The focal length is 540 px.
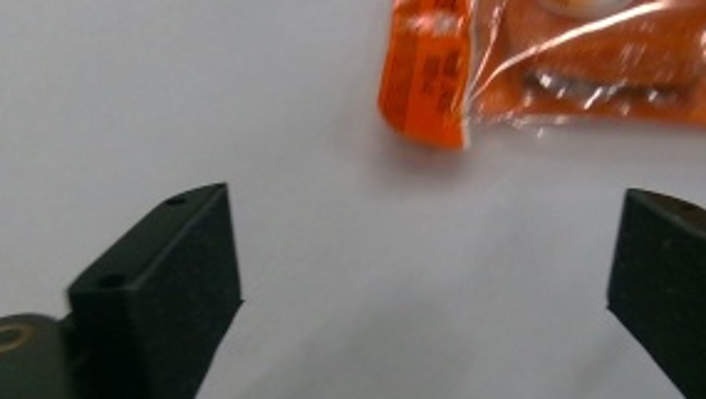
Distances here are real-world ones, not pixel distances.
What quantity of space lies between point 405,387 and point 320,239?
46 millimetres

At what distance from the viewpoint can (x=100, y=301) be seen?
71 millimetres

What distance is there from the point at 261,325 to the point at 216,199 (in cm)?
5.2

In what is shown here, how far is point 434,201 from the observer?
0.502ft

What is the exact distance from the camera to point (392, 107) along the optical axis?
147 mm

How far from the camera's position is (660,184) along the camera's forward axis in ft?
0.493

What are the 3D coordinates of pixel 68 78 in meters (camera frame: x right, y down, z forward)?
(-0.095, -0.040, 0.188)

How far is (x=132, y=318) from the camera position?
0.071 meters

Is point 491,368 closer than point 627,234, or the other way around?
point 627,234

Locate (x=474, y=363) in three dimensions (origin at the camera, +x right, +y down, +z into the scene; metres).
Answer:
(0.030, 0.041, 0.129)

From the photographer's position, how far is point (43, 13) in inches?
8.07

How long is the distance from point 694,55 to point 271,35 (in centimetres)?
13.6

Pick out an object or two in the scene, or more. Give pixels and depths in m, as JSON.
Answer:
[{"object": "cake pack", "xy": [605, 35], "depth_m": 0.165}]

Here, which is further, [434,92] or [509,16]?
[509,16]

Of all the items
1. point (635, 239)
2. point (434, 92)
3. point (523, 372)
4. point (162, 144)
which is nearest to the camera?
point (635, 239)

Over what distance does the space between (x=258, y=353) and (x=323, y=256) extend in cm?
3.0

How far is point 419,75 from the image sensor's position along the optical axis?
15.0 centimetres

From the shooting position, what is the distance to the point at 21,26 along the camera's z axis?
0.203 metres
